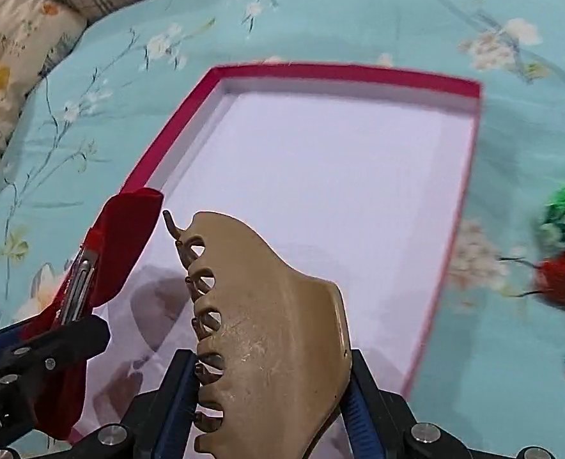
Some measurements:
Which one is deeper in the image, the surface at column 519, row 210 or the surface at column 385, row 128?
the surface at column 385, row 128

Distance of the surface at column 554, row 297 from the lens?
about 163 mm

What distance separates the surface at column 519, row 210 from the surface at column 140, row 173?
about 247 mm

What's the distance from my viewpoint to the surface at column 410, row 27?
about 277 mm

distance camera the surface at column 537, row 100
about 226 mm

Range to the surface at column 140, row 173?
about 265 mm

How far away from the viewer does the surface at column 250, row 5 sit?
about 346 mm

